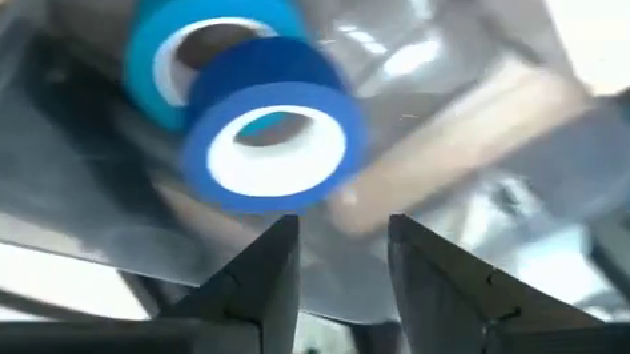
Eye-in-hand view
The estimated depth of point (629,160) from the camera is 317 millimetres.
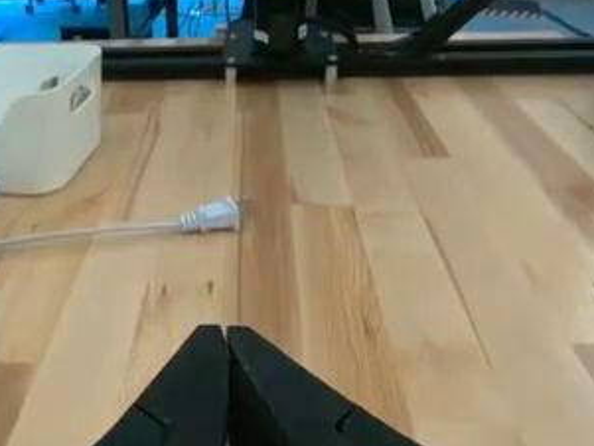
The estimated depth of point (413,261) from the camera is 406 millimetres.
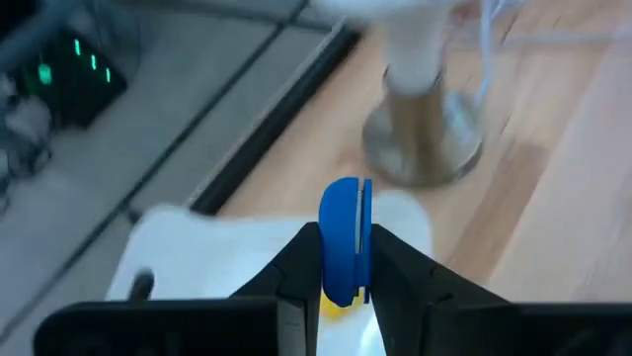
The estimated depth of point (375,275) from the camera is 89 millimetres.
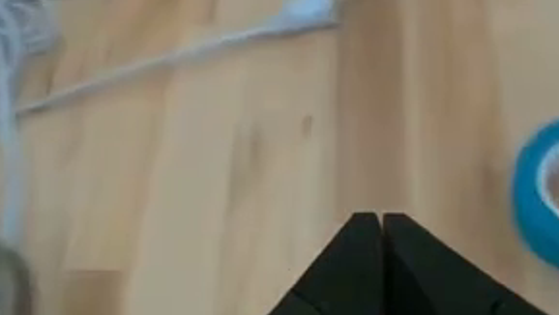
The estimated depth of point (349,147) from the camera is 300 millimetres.
